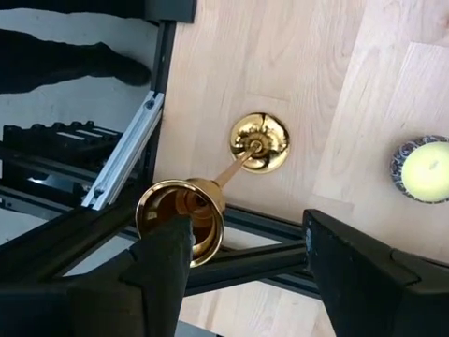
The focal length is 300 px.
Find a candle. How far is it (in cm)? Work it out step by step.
Pixel: (433, 163)
Edges: (432, 136), (432, 202)
Apparent size = 202 - 136 = 66 px
True size: about 6.1 cm
Distance = focal length * true size / apparent size = 300 * 6.1 / 66 = 27.7 cm
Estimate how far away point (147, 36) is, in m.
0.866
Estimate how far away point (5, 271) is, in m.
0.190
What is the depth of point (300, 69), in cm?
31.1
